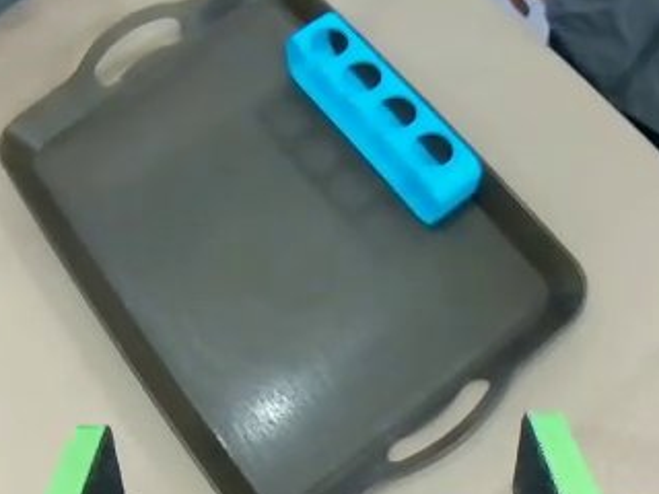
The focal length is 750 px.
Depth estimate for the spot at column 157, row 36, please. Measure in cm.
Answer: The depth is 61.4 centimeters.
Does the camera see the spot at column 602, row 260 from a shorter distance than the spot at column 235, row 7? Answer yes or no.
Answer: Yes
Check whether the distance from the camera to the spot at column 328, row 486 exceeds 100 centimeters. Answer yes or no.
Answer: No
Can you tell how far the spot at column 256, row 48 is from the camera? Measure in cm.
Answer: It's about 60.1 centimeters away.
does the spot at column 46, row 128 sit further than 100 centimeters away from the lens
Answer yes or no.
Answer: No
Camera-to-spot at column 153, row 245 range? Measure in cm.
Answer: About 54.6 centimeters.
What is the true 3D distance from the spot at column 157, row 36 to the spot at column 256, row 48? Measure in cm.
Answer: The distance is about 9.0 centimeters.
